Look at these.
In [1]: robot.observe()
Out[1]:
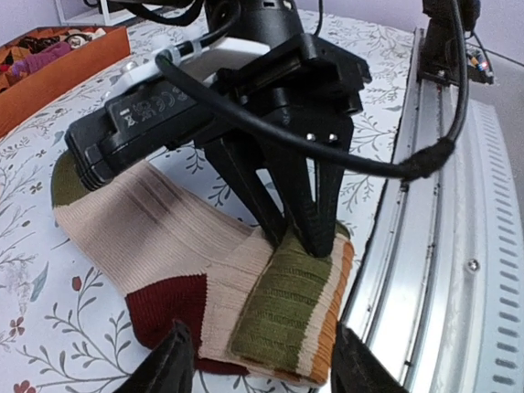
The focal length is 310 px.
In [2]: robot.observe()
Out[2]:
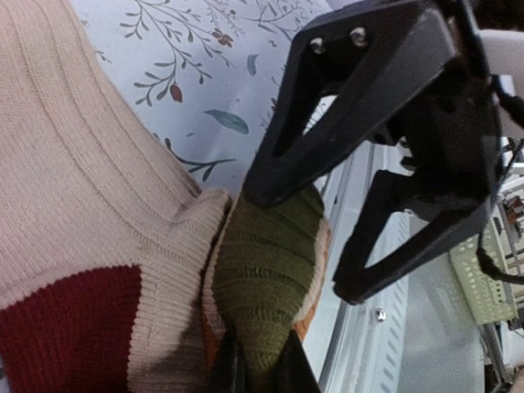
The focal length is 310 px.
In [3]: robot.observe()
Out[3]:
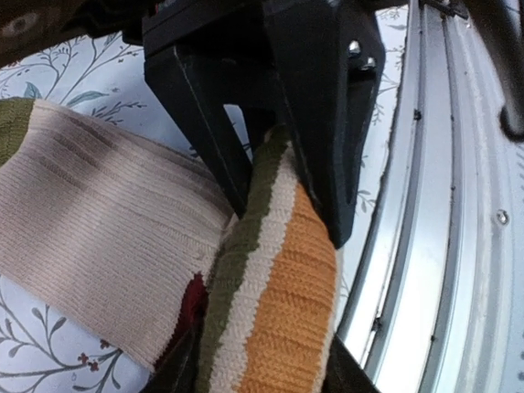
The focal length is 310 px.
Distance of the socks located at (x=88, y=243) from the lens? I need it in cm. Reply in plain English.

The distance from the camera to the socks located at (x=88, y=243) is 11.2 cm.

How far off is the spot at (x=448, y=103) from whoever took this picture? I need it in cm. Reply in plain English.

The camera sees the spot at (x=448, y=103) at a depth of 19.3 cm.

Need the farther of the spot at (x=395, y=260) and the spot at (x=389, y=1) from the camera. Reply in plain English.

Given the spot at (x=395, y=260) and the spot at (x=389, y=1), the farther one from the lens is the spot at (x=395, y=260).

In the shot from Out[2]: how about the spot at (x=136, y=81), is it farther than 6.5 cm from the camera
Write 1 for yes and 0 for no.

1

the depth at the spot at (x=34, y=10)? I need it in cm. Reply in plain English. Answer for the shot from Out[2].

Relative to the camera, the spot at (x=34, y=10) sits at a depth of 8.9 cm.

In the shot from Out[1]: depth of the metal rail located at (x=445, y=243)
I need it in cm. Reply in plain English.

Measured from the camera, the metal rail located at (x=445, y=243) is 19.4 cm away.

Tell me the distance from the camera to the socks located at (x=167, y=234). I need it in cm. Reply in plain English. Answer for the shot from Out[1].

Along the camera's viewing axis, the socks located at (x=167, y=234) are 19.6 cm out.

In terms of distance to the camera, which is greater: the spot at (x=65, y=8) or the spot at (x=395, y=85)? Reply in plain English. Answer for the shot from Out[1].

Comparing the spot at (x=395, y=85) and the spot at (x=65, y=8), the more distant object is the spot at (x=65, y=8).

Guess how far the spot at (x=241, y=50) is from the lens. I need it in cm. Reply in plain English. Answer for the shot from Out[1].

Along the camera's viewing axis, the spot at (x=241, y=50) is 12.3 cm out.

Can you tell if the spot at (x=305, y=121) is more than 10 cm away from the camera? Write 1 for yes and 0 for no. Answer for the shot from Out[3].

0

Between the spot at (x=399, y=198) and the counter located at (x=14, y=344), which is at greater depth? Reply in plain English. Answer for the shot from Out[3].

Given the spot at (x=399, y=198) and the counter located at (x=14, y=344), the farther one from the lens is the spot at (x=399, y=198).

